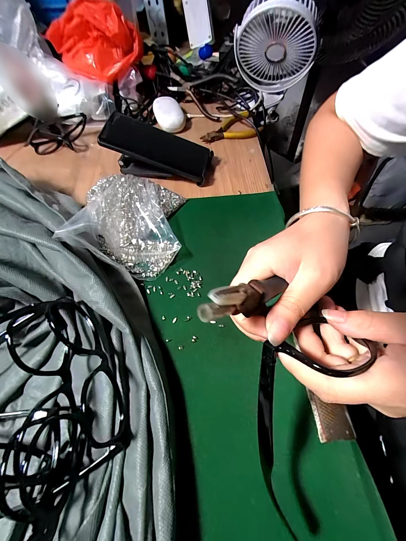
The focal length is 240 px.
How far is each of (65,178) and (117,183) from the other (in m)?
0.139

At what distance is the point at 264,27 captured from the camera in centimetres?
39.8

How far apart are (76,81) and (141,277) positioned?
443mm

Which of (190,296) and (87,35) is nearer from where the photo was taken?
(190,296)

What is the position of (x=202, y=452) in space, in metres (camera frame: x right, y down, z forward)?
(0.000, 0.166, 0.225)

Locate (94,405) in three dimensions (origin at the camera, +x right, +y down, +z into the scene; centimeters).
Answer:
(-10.2, 12.7, 23.4)

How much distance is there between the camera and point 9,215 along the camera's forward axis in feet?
0.883

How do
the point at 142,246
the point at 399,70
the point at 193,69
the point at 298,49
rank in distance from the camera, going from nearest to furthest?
1. the point at 399,70
2. the point at 142,246
3. the point at 298,49
4. the point at 193,69

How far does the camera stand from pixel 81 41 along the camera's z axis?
458 millimetres

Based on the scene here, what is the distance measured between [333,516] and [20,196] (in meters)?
0.456

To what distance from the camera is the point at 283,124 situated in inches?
48.34

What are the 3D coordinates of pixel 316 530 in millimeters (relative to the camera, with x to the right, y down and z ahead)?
(91, 206, 195)

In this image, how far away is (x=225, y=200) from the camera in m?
0.370

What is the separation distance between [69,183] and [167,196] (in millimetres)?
192

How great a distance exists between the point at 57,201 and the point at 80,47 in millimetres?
393

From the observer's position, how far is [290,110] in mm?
1148

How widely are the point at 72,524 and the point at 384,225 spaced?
158.5cm

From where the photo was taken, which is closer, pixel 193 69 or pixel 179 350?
pixel 179 350

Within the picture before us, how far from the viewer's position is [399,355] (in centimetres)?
13.1

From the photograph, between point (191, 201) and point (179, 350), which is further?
point (191, 201)

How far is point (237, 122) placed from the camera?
0.466 m

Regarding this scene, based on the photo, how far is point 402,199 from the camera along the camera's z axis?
0.965 meters

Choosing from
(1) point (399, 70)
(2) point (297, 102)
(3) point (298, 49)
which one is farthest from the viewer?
(2) point (297, 102)
